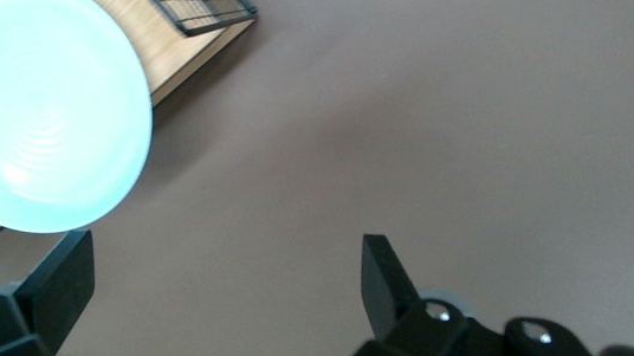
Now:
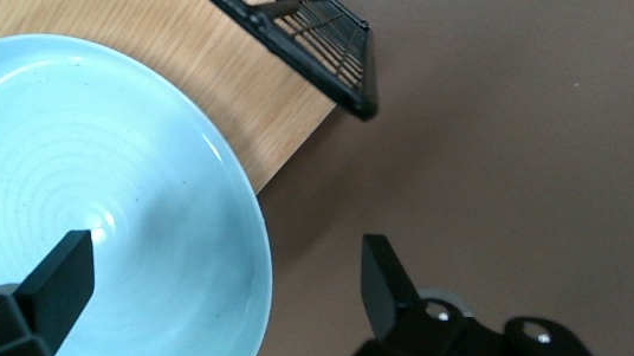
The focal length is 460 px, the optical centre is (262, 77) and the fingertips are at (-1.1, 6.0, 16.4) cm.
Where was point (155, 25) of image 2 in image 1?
out of view
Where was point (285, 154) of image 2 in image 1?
[171, 71]
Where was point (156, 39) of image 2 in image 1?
out of view
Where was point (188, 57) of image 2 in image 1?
[122, 4]
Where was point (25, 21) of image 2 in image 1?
out of view
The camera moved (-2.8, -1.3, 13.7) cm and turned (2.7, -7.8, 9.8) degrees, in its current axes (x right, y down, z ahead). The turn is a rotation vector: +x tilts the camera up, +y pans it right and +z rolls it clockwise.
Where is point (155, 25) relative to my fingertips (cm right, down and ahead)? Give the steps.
Same point in image 1: out of view, so can't triangulate
Estimated depth: about 18.9 cm
Right of the camera = (x - centre x) * depth / focal length = (155 - 262) * 18.9 / 460 = -4.4 cm
Down from the camera = (y - centre y) * depth / focal length = (25 - 77) * 18.9 / 460 = -2.1 cm
Offset = (right, down, depth) - fingertips = (-4.4, -2.1, 18.9) - (-1.1, 6.0, 16.4) = (-3.3, -8.1, 2.5) cm
Between the fingers? no
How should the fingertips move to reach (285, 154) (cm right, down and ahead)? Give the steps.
Same point in image 1: (171, 71)
Lens distortion: small
Without the rotation = (171, 71) rotated by (-2.7, 7.8, -9.8) degrees = (237, 103)
Disparity in y = 103 - 154 = -51 px
Pixels from centre = 103 - 77 = 26 px
Depth = (focal length * move down - pixels from centre * move ahead) / disparity = (460 * (-1.3) - 26 * 13.7) / (-51) = (-598 - 356.2) / (-51) = -954.2 / (-51) = 18.7 cm
Right of the camera = (x - centre x) * depth / focal length = (285 - 262) * 18.7 / 460 = 0.9 cm
Down from the camera = (y - centre y) * depth / focal length = (154 - 77) * 18.7 / 460 = 3.1 cm
Offset = (right, down, depth) - fingertips = (0.9, 3.1, 18.7) - (-1.1, 6.0, 16.4) = (2.0, -2.9, 2.3) cm
Between the fingers? no
